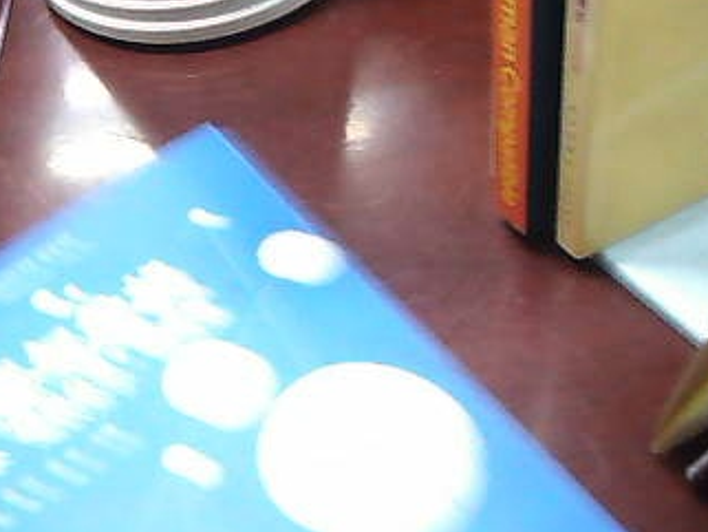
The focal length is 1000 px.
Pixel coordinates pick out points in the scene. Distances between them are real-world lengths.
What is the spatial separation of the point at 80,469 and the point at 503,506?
132 millimetres

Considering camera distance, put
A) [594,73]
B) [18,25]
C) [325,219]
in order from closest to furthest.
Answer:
[594,73] → [325,219] → [18,25]

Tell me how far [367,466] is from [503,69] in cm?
13.1

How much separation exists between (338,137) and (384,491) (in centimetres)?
16.8

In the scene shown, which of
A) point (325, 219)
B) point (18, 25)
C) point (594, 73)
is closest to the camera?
point (594, 73)

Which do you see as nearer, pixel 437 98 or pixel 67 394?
pixel 67 394

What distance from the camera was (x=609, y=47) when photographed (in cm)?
28.9

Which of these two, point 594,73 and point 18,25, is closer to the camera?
point 594,73

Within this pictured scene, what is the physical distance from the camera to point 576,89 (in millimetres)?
303

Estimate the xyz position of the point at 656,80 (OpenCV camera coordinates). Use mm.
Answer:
(91, -55, 309)

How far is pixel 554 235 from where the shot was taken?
0.360 meters

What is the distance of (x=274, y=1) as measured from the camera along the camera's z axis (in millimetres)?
462

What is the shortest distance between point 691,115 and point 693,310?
6.3 centimetres

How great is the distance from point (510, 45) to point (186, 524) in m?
0.175

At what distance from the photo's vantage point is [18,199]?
1.369ft

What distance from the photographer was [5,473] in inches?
12.37

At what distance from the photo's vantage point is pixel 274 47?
1.499 ft

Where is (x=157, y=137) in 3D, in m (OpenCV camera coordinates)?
(-0.084, -0.055, 0.430)

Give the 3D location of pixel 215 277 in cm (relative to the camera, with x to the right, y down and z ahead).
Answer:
(-4.9, 0.4, 35.3)

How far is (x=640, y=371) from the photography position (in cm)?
32.8

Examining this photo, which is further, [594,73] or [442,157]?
[442,157]

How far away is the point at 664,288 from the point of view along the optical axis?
0.342m

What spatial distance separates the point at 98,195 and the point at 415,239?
135 millimetres
